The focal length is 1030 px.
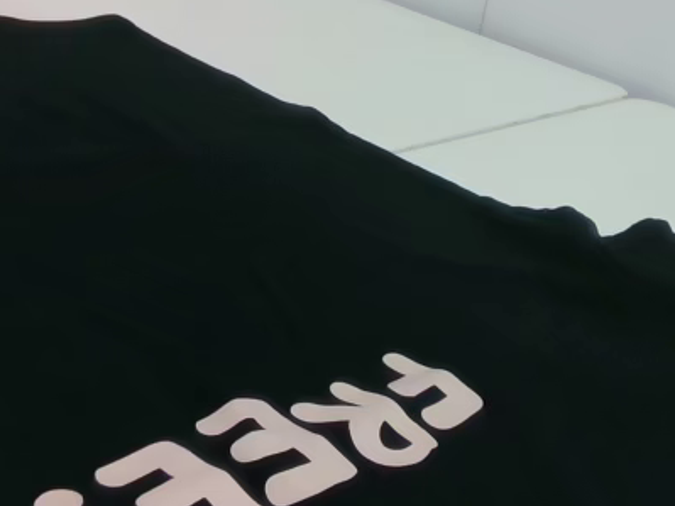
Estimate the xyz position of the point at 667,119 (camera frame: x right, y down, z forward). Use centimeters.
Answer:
(27.4, -11.1, 84.3)

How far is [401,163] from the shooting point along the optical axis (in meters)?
0.613

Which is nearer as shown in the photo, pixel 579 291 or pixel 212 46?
pixel 579 291

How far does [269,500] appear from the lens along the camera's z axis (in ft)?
1.052

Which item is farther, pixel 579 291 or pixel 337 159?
pixel 337 159

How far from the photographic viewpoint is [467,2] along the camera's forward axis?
0.992 m

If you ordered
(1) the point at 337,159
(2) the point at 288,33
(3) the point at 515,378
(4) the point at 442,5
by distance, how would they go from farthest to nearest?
(4) the point at 442,5 → (2) the point at 288,33 → (1) the point at 337,159 → (3) the point at 515,378

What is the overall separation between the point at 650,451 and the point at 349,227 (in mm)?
196

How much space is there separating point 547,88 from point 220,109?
1.093 feet

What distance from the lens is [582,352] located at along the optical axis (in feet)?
1.447

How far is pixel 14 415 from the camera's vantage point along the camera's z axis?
33.9 centimetres

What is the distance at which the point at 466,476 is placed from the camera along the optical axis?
13.78 inches

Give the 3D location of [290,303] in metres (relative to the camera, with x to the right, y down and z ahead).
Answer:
(-0.020, 0.021, 0.437)

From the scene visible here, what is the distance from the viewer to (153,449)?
33.4cm

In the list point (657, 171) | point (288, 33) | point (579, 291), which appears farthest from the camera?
point (288, 33)

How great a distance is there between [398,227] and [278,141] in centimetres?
11.8

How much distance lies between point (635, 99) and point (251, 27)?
33.5 cm

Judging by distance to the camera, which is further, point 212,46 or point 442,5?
point 442,5

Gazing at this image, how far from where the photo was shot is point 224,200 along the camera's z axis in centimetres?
51.9

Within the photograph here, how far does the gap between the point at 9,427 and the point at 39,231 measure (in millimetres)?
140

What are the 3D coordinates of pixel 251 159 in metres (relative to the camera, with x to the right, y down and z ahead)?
(-0.048, -0.052, 0.575)

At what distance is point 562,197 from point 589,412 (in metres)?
0.248

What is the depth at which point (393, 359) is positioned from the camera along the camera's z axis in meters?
0.410
